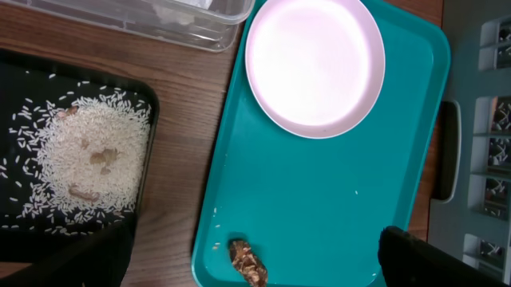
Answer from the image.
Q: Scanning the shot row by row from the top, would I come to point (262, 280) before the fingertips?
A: No.
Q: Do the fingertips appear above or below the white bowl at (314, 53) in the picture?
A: In the picture, the fingertips are below the white bowl at (314, 53).
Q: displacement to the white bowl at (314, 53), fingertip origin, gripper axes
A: The white bowl is 7.4 cm to the right, 3.2 cm up and 27.3 cm forward.
